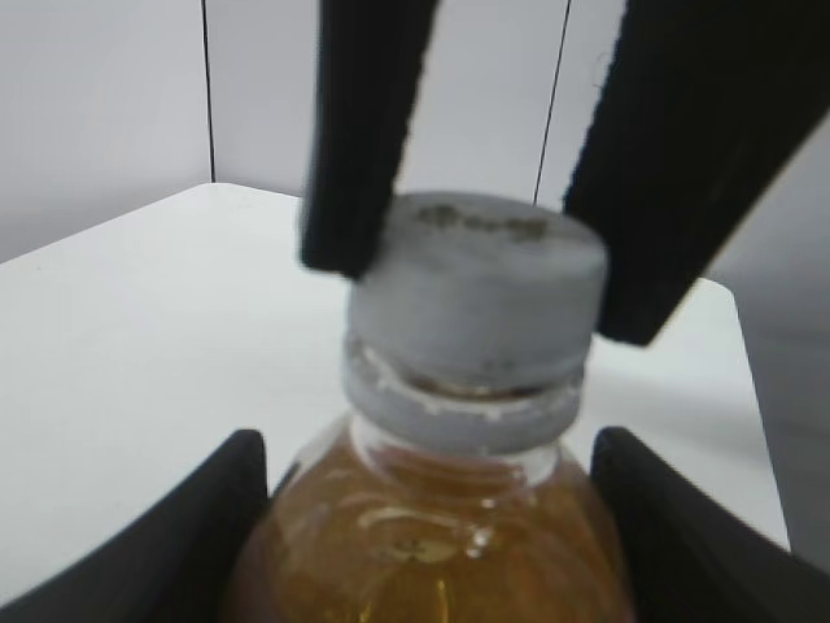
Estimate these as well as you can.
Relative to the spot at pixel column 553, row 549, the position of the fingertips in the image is higher.
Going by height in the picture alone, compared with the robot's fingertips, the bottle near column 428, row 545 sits lower.
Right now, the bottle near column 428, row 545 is 1.6 inches from the gripper tips.
